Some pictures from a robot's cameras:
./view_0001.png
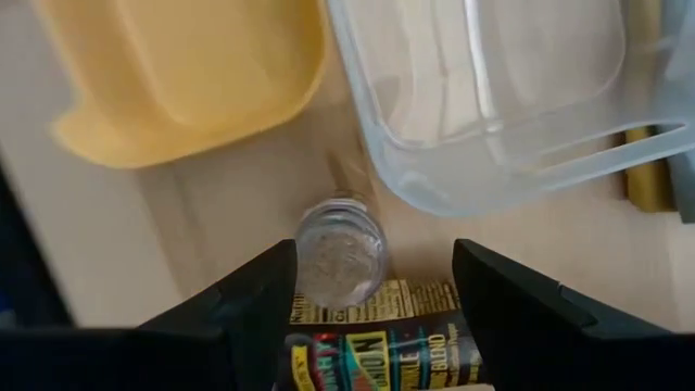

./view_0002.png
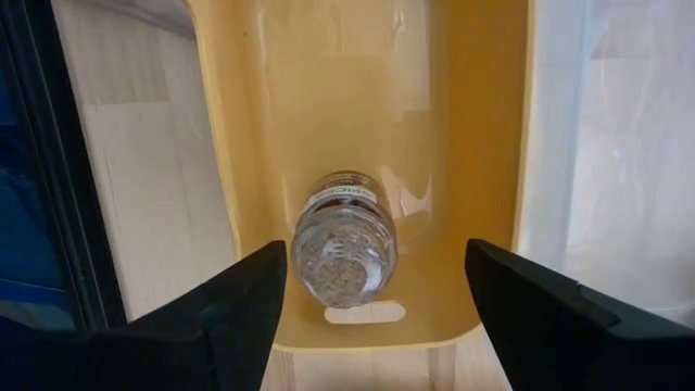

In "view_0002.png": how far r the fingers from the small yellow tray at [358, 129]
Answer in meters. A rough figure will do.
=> roughly 0.07 m
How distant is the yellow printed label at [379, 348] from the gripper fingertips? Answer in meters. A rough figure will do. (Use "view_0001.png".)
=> roughly 0.06 m
